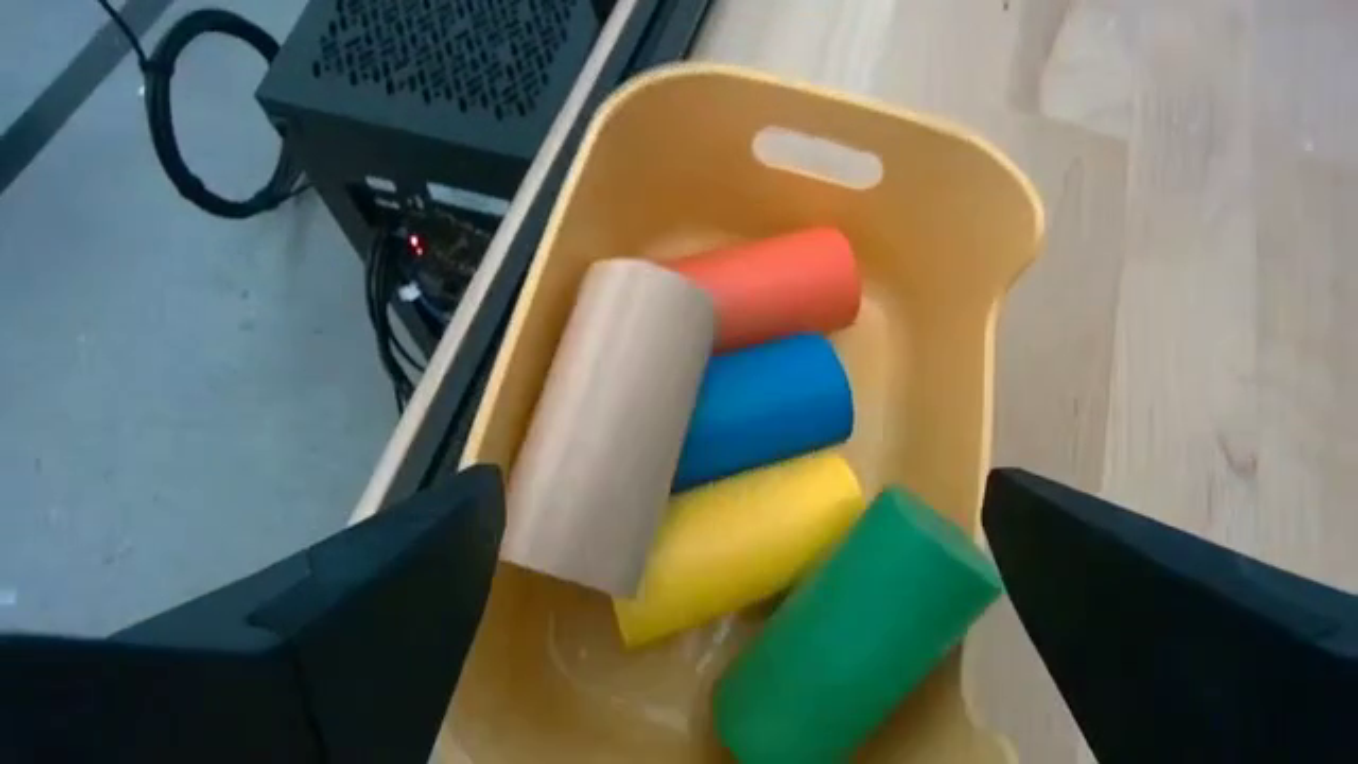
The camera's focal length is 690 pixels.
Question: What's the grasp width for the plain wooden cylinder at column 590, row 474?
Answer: 3 cm.

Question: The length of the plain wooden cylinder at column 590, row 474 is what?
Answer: 6 cm.

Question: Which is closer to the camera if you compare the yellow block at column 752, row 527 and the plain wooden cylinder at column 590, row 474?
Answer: The plain wooden cylinder.

